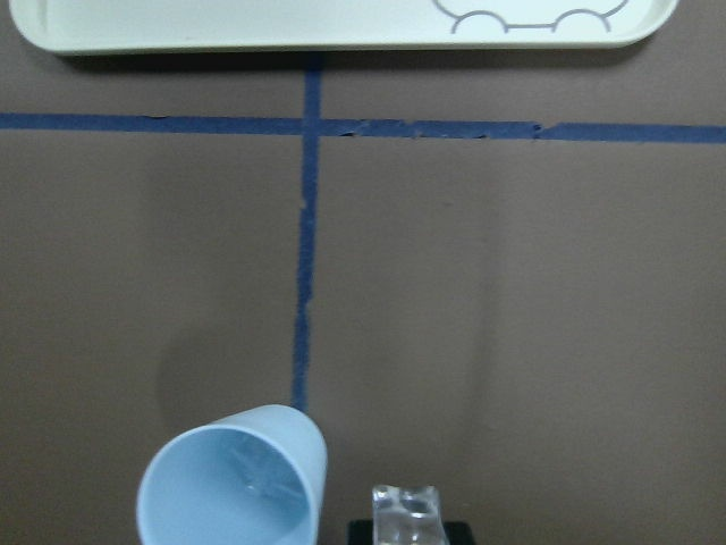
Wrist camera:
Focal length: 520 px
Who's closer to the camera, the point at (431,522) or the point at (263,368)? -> The point at (431,522)
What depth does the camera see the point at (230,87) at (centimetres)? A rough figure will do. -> 31 cm
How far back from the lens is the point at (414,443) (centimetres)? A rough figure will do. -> 29 cm
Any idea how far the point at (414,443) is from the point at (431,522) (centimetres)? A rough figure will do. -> 15 cm
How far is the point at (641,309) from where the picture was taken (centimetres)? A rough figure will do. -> 28 cm
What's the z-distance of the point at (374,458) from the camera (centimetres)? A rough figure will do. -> 30 cm
